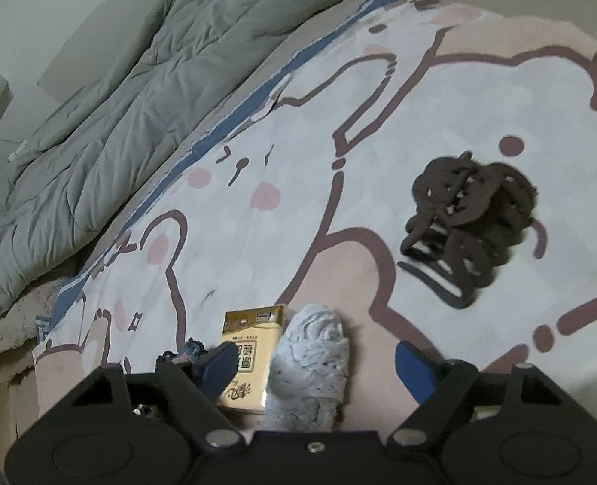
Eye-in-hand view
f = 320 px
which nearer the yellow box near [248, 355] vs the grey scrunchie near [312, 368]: the grey scrunchie
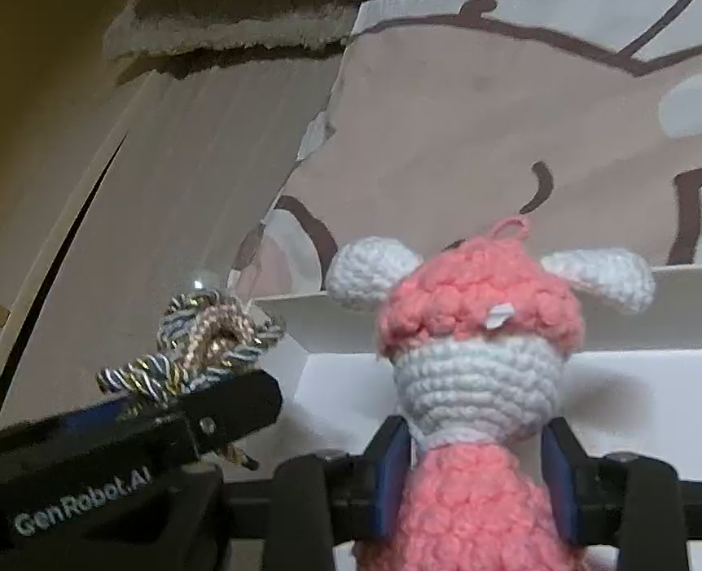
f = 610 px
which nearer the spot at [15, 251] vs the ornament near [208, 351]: the ornament near [208, 351]
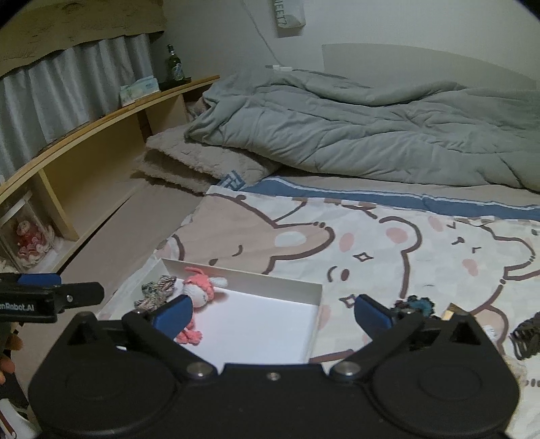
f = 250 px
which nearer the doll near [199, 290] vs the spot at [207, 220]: the doll near [199, 290]
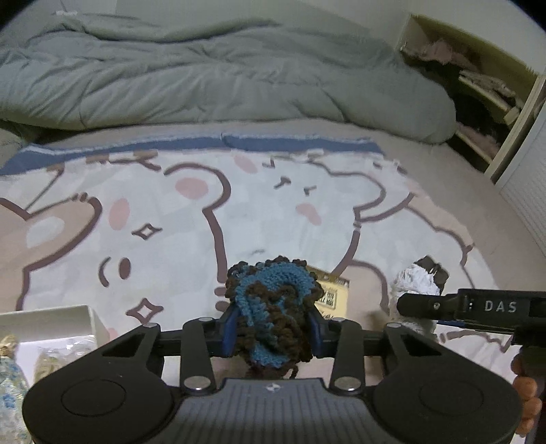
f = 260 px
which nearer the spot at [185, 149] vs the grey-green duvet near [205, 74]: the spot at [185, 149]
